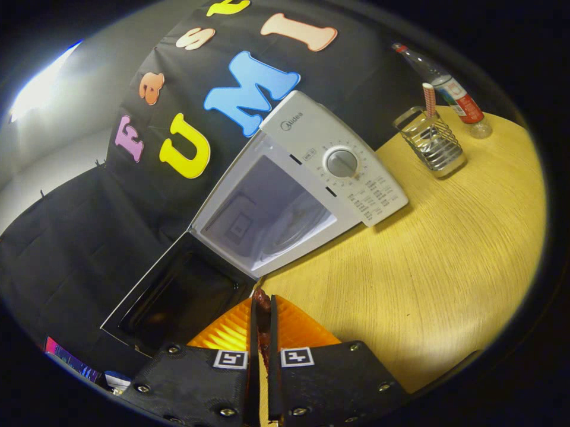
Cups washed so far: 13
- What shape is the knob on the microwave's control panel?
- Round
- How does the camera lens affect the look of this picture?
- The wide fisheye lens bends the scene and leaves dark, rounded edges around it.
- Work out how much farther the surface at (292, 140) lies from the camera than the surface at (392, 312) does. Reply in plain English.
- The range offset of the surface at (292, 140) beyond the surface at (392, 312) is 0.068m.
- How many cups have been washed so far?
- 13 cups
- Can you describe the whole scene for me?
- A gripper with orange fingers points toward a microwave with its door open, next to a wooden table surface. A bottle and a glass container stand on the table. Colorful letters are attached to a black cloth backdrop behind them.
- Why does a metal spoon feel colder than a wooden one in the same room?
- Metal conducts heat away from your hand faster than wood does.
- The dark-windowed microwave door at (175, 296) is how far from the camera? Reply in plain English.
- The z-distance from the camera to the dark-windowed microwave door at (175, 296) is 0.295m.
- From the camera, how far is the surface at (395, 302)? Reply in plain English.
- In camera coordinates, the surface at (395, 302) has a depth of 0.159m.
